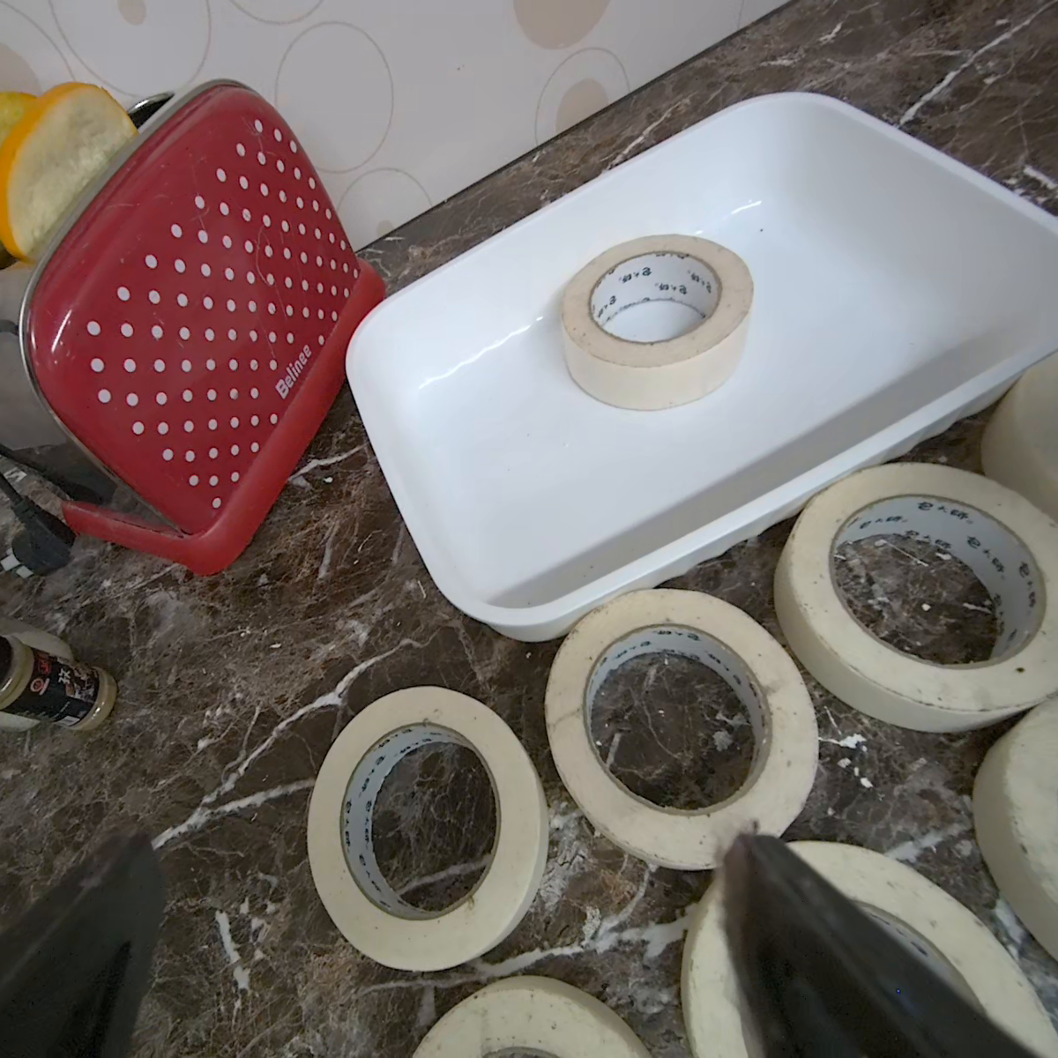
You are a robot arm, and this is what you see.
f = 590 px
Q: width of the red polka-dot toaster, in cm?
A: About 19cm, judging by the image.
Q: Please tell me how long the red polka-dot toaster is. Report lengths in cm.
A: Approximately 30cm.
